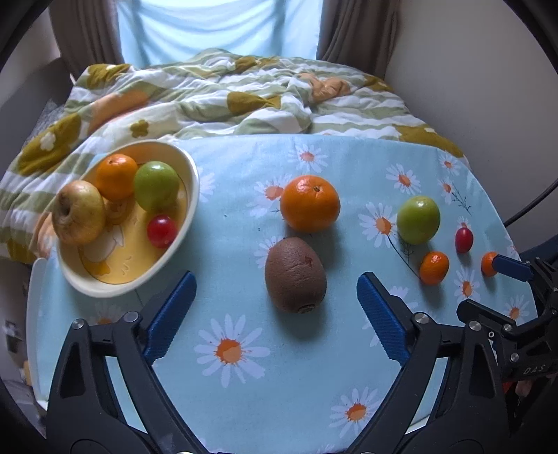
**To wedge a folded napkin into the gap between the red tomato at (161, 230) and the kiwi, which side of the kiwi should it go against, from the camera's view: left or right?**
left

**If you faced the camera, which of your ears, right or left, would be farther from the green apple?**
left

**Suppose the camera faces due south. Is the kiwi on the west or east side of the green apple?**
west

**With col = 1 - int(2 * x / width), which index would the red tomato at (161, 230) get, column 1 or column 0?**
column 1

